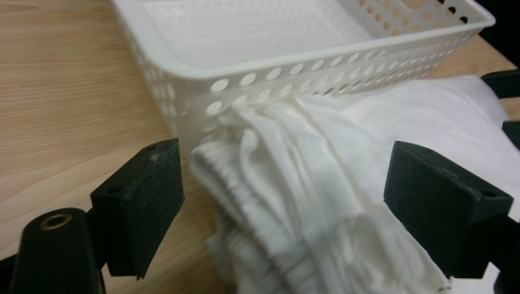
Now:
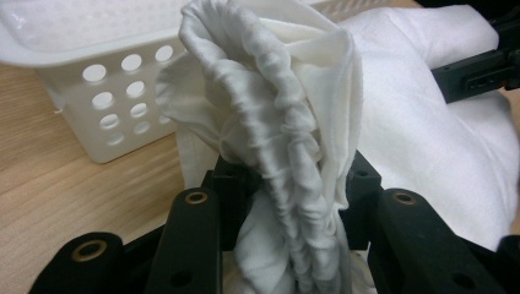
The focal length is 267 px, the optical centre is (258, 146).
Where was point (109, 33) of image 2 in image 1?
[198, 39]
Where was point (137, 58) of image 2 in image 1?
[254, 75]
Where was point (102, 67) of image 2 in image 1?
[226, 81]
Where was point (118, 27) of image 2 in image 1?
[206, 34]
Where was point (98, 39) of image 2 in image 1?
[189, 43]
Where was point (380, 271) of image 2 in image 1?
on the gripper
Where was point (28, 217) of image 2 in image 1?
hidden
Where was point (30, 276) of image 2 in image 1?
hidden
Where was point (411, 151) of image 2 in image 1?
hidden
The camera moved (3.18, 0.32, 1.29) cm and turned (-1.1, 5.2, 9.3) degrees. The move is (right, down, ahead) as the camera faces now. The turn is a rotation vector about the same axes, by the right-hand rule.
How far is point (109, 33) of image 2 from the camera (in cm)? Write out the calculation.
Match in image 1: (198, 39)
Lens distortion: small
Without the rotation = (198, 39) rotated by (1.1, -5.2, -9.3) degrees = (154, 43)
Shift in x = 154 − 109 = 45 px
Pixels from centre = 154 − 258 = -104 px
Depth = (focal length × move right − pixels from centre × move ahead) / shift = (267 × 3.18 − (-104) × 1.29) / 45 = (849.06 − (-134.16)) / 45 = 983.22 / 45 = 21.8 cm
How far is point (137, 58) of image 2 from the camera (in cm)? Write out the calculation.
Match in image 1: (254, 75)
Lens distortion: small
Without the rotation = (254, 75) rotated by (1.1, -5.2, -9.3) degrees = (218, 73)
Shift in x = 218 − 137 = 81 px
Pixels from centre = 218 − 258 = -40 px
Depth = (focal length × move right − pixels from centre × move ahead) / shift = (267 × 3.18 − (-40) × 1.29) / 81 = (849.06 − (-51.6)) / 81 = 900.66 / 81 = 11.1 cm
